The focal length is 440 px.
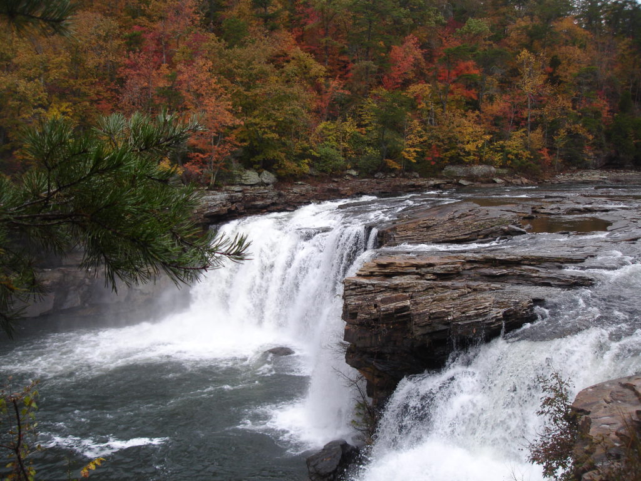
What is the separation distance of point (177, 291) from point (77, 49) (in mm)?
14204

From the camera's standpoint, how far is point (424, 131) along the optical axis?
95.4 ft

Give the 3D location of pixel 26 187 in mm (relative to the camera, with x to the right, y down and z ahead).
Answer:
(-2203, -396, 3324)

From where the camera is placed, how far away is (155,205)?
318 cm

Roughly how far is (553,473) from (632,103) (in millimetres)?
37525

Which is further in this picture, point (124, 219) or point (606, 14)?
point (606, 14)

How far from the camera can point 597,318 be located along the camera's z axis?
832 cm

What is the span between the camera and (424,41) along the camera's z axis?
3722 cm

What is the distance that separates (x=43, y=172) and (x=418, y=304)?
23.8ft

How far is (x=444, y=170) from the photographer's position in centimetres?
2855

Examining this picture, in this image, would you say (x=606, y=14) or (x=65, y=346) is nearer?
(x=65, y=346)

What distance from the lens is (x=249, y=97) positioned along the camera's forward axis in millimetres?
24750

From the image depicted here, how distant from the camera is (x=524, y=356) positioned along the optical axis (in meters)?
7.89

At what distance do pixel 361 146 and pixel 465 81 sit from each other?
10.3m

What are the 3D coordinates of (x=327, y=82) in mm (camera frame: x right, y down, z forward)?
(465, -11149, 31406)

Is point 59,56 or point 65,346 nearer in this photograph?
point 65,346

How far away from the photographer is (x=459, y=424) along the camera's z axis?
26.1 ft

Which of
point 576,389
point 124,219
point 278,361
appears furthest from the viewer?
point 278,361

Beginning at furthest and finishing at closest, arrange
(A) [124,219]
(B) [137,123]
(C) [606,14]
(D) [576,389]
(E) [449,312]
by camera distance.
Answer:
(C) [606,14]
(E) [449,312]
(D) [576,389]
(B) [137,123]
(A) [124,219]

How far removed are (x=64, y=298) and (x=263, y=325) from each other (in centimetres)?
860

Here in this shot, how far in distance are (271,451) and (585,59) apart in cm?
3519

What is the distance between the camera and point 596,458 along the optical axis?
15.8ft

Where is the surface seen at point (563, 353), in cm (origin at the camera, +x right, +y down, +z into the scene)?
(417, 194, 760)
